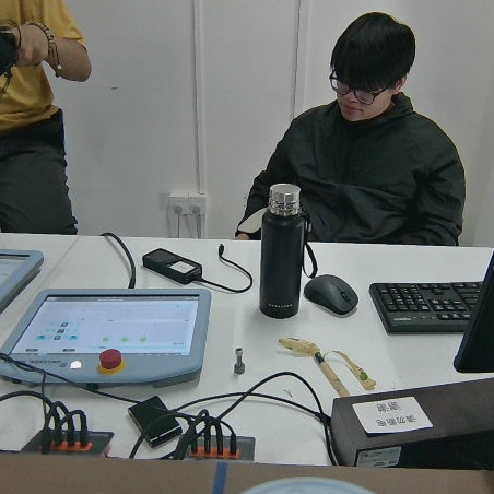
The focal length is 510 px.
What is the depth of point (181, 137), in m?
2.236
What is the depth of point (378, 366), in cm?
76.4
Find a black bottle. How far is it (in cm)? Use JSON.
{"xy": [284, 220], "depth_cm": 79.1}
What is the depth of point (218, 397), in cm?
69.1
